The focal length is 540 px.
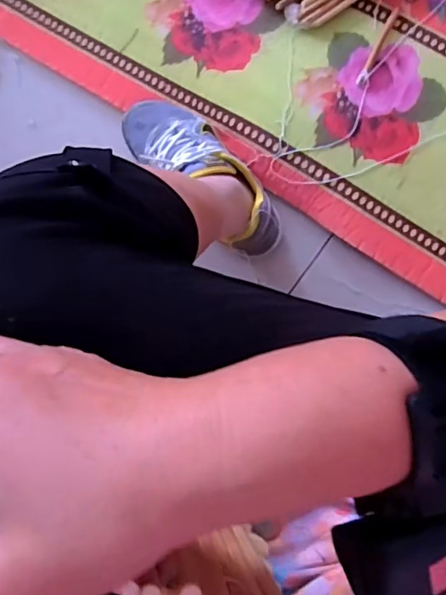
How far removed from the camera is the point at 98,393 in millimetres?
182

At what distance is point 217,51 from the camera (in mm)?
688

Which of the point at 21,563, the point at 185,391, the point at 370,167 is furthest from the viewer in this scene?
the point at 370,167

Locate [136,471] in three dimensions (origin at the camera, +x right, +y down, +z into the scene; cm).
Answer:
(-2.6, 5.1, 16.1)

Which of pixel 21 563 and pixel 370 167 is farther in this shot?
pixel 370 167

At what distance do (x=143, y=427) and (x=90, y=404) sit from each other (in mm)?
22

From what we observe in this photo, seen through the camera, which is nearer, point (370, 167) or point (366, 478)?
point (366, 478)

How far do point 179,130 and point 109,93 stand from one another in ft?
0.455

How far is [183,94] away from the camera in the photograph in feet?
2.312

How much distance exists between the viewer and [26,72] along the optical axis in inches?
28.90

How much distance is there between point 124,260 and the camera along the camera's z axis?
0.986 ft

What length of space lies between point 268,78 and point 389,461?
60.1 centimetres

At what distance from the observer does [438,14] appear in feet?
2.210

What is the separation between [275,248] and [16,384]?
55.0cm

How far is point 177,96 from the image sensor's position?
705 mm

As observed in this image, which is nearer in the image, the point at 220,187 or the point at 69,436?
the point at 69,436

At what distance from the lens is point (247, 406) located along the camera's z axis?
169 mm

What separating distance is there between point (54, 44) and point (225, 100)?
25.5 cm

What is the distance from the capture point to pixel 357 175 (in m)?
0.667

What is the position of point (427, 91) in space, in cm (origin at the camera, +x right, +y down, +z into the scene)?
(25.6, -25.8, 67.4)

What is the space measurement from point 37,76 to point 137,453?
2.320 feet

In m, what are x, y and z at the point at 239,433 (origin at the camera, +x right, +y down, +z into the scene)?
(0.005, 0.041, 0.165)

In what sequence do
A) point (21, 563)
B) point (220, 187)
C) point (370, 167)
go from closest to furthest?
1. point (21, 563)
2. point (220, 187)
3. point (370, 167)
